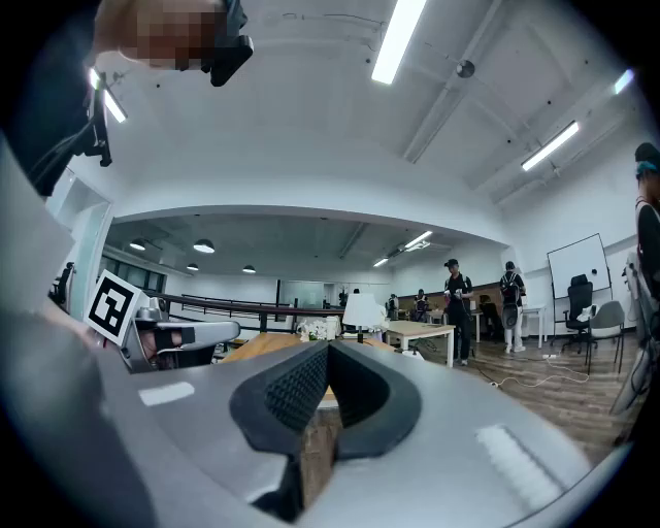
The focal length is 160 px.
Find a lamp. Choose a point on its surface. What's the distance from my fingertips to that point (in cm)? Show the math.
Where the fingertips would meet: at (321, 337), depth ≈ 10.7 cm
Lamp: at (363, 312), depth ≈ 76.4 cm
Ahead = object depth − fingertip depth = 76.4 − 10.7 = 65.7 cm
Right of the fingertips ≈ 16.9 cm
Down from the fingertips ≈ 19.6 cm
Total distance = √(ahead² + right² + down²) = √(65.7² + 16.9² + 19.6²) = 70.6 cm
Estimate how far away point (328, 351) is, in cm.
10.1
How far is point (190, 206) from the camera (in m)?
1.500
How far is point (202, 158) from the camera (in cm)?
164.4
